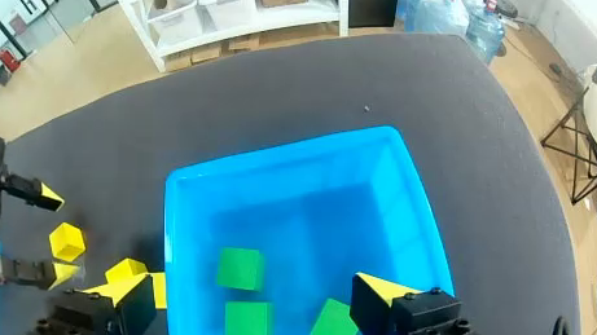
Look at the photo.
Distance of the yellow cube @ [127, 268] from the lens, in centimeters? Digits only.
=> 20.5
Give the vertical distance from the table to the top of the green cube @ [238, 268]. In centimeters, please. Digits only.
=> 3.4
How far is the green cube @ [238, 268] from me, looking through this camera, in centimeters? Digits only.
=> 19.0
